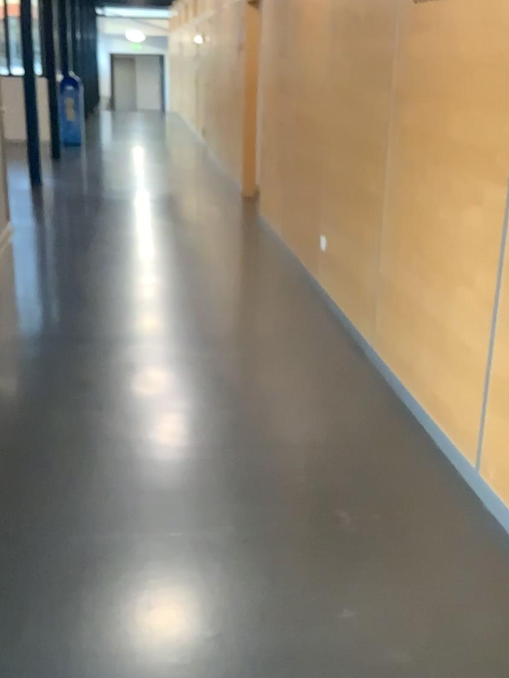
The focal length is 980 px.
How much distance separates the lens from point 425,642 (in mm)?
2518

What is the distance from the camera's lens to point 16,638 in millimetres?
2494

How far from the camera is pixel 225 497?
133 inches

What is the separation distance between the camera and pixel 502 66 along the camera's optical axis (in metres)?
3.21

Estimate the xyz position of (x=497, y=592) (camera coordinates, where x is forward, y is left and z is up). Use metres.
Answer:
(2.78, -0.71, -0.74)

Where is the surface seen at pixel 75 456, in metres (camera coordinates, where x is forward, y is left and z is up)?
(3.67, 0.68, -0.45)

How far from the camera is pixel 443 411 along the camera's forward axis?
154 inches

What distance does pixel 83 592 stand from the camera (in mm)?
2725

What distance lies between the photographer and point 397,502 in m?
3.38

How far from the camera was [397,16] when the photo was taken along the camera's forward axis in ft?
16.3

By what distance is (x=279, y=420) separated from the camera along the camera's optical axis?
414cm

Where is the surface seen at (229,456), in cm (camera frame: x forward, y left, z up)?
(373, 10, -45)
